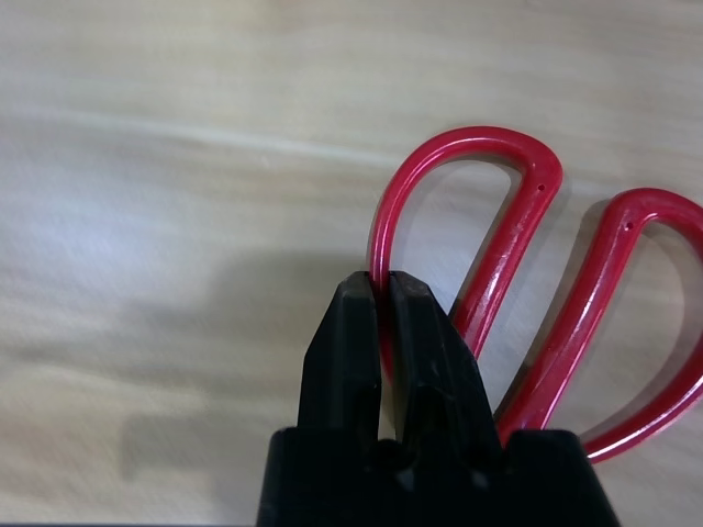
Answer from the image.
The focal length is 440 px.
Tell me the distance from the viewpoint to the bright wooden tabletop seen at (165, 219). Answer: approx. 12.7 cm
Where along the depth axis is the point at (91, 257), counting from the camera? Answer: approx. 12.6 cm
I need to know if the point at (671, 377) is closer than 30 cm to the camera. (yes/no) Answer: yes
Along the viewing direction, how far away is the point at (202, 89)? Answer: approx. 13.2 cm
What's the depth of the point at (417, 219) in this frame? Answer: approx. 12.1 cm
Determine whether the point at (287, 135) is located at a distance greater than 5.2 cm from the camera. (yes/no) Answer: yes
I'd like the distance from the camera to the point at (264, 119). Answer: approx. 13.0 cm
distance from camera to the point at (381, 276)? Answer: approx. 11.6 cm
